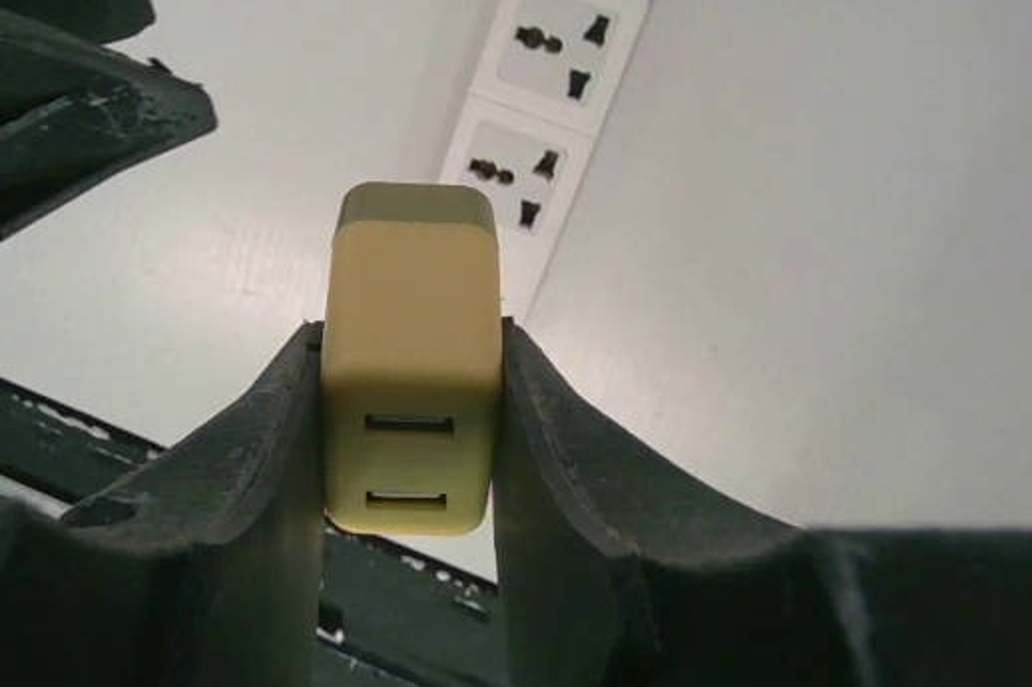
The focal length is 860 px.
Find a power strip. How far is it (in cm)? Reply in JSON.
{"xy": [574, 2], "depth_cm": 29.2}
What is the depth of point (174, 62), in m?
0.362
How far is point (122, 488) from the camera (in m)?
0.079
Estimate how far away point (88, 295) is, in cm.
39.9
